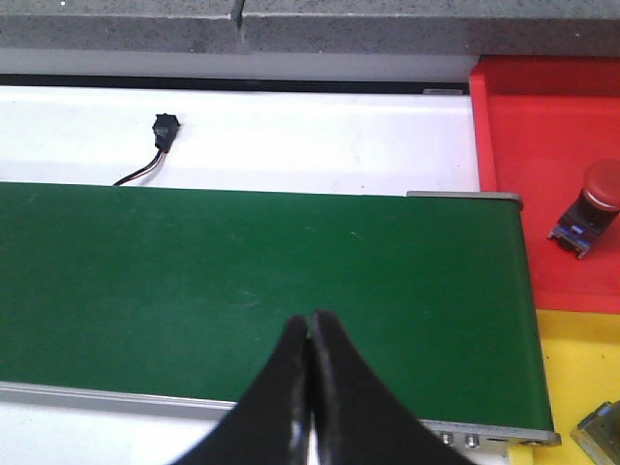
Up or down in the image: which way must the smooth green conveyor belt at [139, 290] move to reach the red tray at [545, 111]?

Up

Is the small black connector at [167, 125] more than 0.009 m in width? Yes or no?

Yes

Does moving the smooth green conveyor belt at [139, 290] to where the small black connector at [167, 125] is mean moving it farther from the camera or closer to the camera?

Farther

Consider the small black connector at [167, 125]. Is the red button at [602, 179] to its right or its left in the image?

Right

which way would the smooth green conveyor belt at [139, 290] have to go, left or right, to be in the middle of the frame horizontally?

Right

